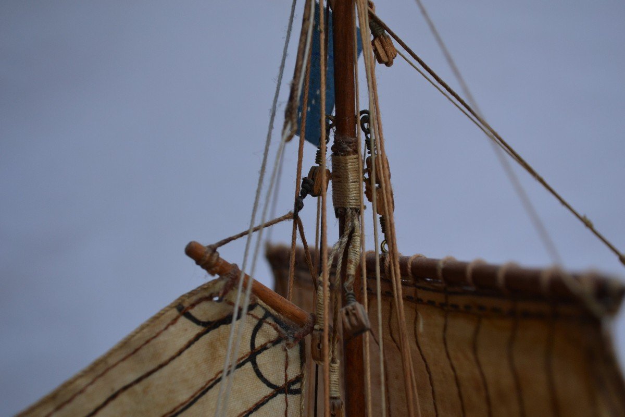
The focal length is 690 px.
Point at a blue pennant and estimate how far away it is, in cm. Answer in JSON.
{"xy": [316, 83], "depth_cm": 20.0}
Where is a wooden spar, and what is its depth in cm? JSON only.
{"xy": [257, 286], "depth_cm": 16.1}
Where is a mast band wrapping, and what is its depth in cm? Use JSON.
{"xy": [346, 181], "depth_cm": 16.6}
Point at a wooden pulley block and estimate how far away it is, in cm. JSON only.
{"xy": [317, 345], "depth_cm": 15.9}
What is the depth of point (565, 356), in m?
0.12
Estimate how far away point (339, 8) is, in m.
0.18
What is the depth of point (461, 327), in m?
0.15
